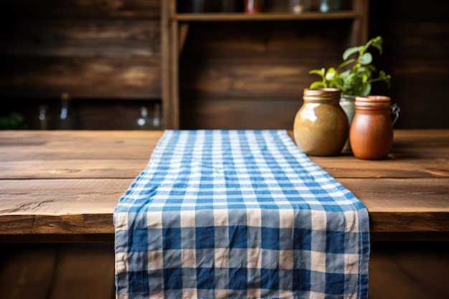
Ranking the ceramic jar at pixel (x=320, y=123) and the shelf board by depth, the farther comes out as the shelf board.
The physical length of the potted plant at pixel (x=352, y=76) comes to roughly 0.3 m.
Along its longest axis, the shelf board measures 0.7 m.
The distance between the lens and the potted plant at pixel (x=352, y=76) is 1.8 m.
